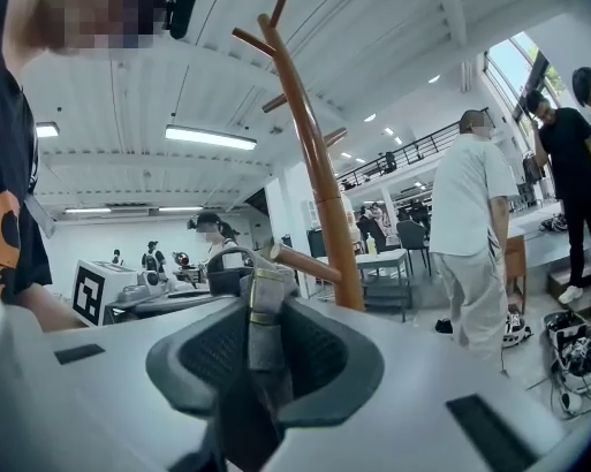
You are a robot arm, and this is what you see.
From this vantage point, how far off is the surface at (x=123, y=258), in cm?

I'd say 294.0 cm.

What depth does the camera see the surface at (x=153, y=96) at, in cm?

Around 108.8 cm.

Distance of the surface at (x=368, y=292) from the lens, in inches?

Around 92.2 in.

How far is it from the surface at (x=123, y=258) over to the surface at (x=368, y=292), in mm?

Just about 4957 mm.

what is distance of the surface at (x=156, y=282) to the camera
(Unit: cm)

Roughly 18.5 cm.

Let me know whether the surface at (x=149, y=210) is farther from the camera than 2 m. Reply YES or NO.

YES

